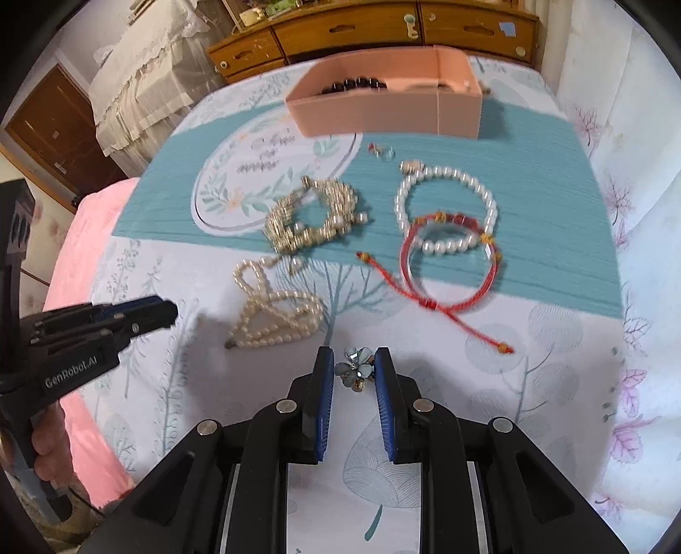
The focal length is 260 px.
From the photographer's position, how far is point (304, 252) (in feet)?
0.594

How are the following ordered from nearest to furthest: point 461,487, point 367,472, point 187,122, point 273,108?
point 461,487 → point 367,472 → point 273,108 → point 187,122

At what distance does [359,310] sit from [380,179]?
10.4cm

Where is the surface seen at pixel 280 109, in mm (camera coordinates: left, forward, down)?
(92, 268, -237)

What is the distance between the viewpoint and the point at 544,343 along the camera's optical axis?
0.405 ft

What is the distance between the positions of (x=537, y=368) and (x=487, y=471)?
0.093 m

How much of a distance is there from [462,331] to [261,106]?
37.9cm

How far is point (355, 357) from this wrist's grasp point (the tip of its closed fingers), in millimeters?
6

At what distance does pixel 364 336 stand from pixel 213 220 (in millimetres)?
184

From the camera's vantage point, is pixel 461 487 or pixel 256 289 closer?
pixel 461 487

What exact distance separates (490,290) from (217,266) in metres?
0.206

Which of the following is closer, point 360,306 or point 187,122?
point 360,306

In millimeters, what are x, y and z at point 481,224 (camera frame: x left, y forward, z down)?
(-88, 157, -46)

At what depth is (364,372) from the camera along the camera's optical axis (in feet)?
0.403

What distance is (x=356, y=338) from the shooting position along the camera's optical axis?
153mm

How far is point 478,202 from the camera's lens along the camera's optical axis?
162mm

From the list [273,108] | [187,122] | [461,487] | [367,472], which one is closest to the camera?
[461,487]

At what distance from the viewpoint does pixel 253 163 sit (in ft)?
0.772

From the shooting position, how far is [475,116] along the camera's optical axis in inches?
6.27

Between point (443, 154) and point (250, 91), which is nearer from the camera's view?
point (443, 154)

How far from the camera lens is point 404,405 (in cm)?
8.0

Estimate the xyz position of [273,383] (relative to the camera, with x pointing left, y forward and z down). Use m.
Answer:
(0.050, 0.155, 0.058)

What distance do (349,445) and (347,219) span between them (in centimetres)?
14.1

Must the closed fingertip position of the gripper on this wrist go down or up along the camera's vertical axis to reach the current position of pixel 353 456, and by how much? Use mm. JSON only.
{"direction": "down", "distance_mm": 57}

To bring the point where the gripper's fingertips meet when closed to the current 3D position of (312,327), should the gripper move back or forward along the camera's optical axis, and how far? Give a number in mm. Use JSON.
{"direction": "forward", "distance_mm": 30}

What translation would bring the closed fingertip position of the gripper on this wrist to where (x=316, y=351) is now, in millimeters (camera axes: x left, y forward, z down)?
(23, 27, -1)

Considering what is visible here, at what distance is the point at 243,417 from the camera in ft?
0.499
